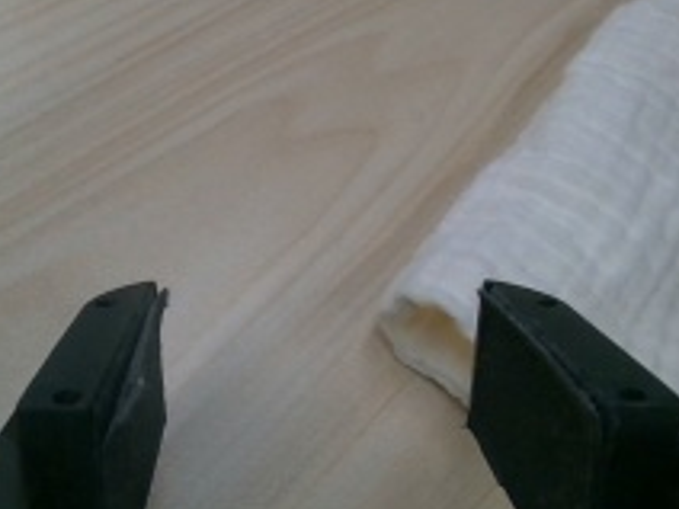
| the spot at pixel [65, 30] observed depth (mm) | 175 |
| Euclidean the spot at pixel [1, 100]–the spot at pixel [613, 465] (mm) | 148 |
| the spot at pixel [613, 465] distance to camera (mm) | 73 |
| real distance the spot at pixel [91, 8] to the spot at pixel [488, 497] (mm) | 154 |
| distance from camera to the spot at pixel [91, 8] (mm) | 182 |
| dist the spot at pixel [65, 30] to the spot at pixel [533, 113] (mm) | 128 |
